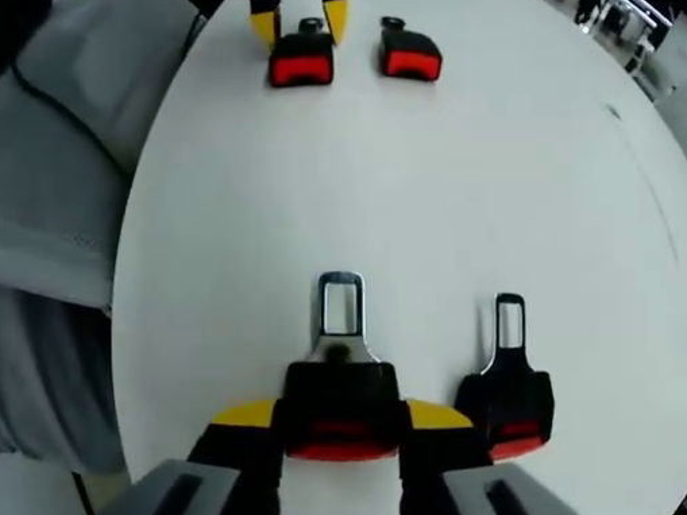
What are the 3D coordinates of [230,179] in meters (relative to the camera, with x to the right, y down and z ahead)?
(-0.070, -0.050, 0.166)

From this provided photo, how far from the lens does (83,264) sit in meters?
0.133

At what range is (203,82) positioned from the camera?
0.682ft

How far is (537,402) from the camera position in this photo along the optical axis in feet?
0.329

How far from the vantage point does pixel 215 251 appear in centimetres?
14.9

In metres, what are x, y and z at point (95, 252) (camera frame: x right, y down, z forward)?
(-0.174, -0.007, 0.145)

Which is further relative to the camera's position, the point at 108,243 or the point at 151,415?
the point at 108,243

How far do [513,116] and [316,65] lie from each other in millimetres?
171

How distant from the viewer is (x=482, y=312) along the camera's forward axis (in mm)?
140

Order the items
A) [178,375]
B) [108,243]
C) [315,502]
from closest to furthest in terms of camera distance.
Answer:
[315,502] → [178,375] → [108,243]

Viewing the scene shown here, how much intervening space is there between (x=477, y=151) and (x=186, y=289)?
0.208m

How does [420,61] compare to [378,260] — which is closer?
[378,260]

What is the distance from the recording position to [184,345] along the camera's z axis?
13.0 centimetres

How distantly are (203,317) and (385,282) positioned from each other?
3.84 inches

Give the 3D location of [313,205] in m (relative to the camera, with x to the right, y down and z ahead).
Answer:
(-0.017, -0.029, 0.159)

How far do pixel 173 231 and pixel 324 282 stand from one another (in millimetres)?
100

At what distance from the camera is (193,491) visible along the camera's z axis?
4.3 centimetres

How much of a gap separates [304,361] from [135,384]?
104mm

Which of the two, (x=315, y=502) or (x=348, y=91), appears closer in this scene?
(x=315, y=502)

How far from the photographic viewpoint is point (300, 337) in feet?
0.438

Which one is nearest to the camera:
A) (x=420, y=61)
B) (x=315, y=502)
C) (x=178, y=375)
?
(x=315, y=502)

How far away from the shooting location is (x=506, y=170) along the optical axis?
0.572ft

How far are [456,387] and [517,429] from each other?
4.0 centimetres
